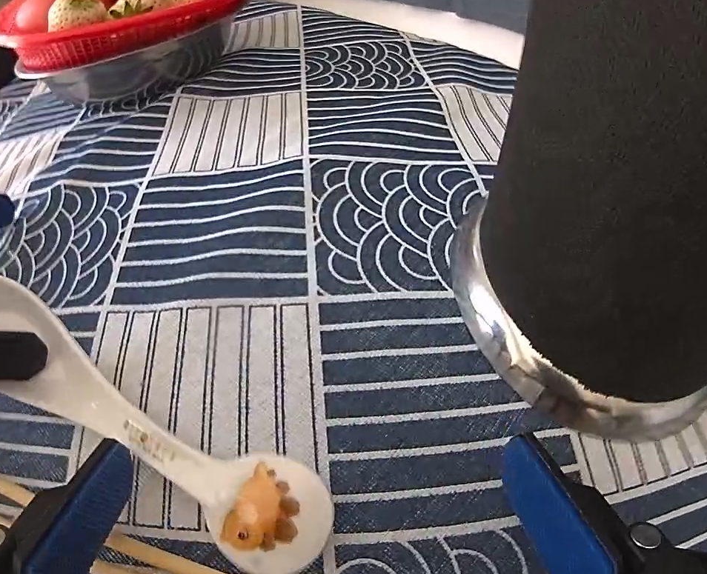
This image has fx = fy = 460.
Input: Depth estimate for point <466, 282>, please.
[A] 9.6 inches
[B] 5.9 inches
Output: B
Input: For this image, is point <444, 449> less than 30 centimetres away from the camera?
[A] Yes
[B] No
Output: A
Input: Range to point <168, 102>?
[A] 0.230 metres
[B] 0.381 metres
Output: A
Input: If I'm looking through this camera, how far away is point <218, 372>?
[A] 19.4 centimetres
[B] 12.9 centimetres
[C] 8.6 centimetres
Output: B
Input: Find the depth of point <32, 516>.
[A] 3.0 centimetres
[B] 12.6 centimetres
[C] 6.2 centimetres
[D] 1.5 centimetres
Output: C
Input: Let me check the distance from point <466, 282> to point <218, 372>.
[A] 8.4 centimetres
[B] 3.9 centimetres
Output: A
